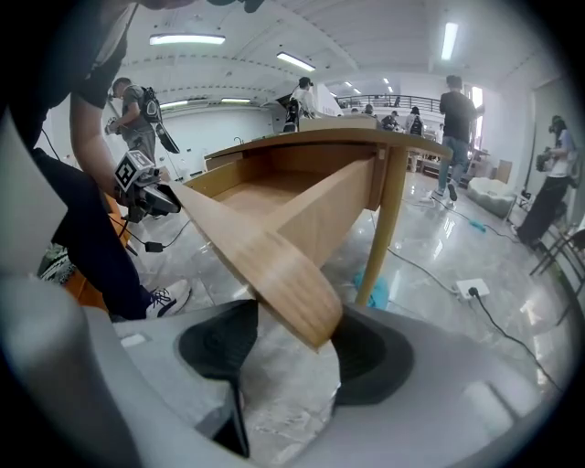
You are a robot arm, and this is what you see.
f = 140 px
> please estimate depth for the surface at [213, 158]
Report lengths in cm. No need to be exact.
Looks like 47 cm.
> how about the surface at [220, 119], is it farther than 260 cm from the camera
Yes.
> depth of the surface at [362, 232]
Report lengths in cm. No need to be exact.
The camera is 72 cm from the surface at [362, 232].
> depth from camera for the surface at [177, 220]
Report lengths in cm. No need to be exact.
Looks like 109 cm.
